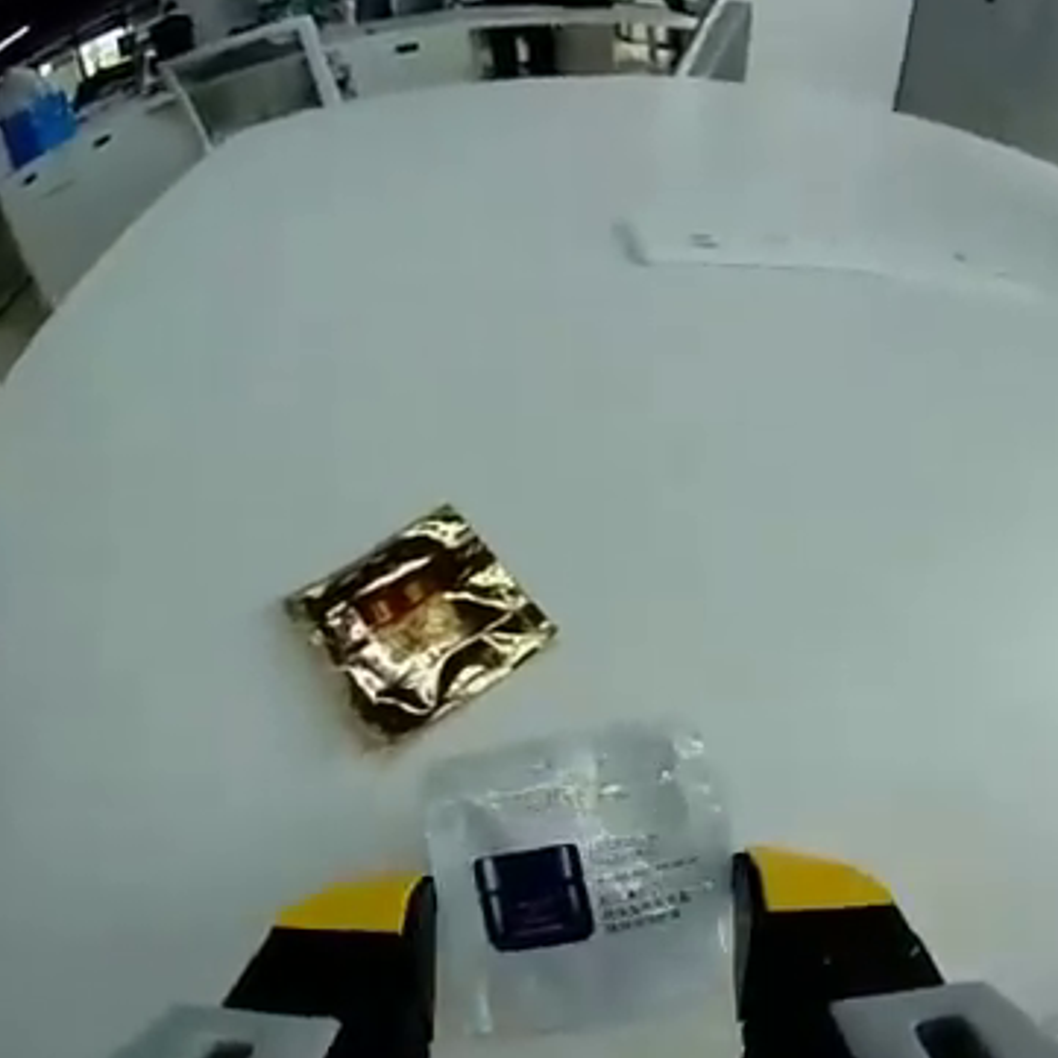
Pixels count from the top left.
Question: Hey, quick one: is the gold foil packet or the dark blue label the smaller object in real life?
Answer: The dark blue label.

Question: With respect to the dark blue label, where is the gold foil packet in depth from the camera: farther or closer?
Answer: Farther.

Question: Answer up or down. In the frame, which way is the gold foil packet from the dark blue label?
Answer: Up.

